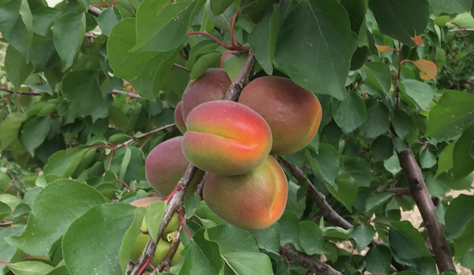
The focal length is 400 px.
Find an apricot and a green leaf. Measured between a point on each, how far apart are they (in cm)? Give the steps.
Apricot: at (226, 138), depth ≈ 23.2 cm
Green leaf: at (55, 213), depth ≈ 26.5 cm
Offset in the image plane ≈ 12.5 cm
Depth offset = 26.5 − 23.2 = 3.3 cm
Distance = √(offset in the image plane² + depth offset²) = √(12.5² + 3.3²) = 12.9 cm
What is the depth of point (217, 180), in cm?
25.3
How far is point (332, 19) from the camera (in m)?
0.231
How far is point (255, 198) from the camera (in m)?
0.249
